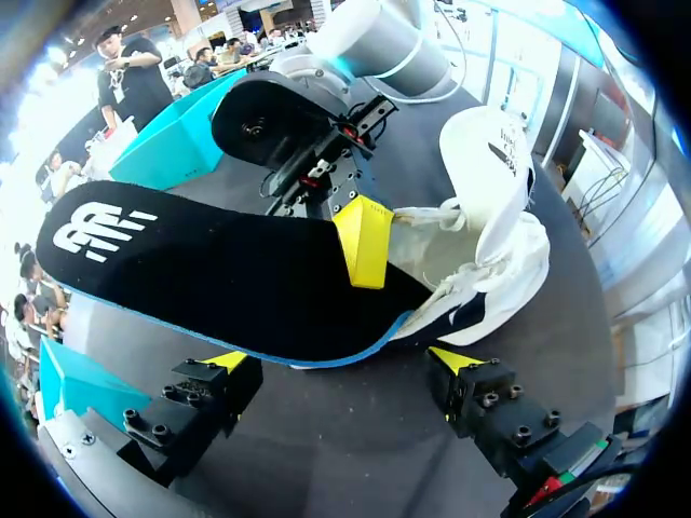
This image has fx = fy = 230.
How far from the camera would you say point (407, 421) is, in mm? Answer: 158 millimeters
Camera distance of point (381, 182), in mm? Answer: 292 millimeters
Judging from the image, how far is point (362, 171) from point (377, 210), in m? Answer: 0.028 meters
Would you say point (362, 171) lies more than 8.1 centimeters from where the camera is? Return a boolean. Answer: True
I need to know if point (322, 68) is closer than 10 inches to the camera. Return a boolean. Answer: True
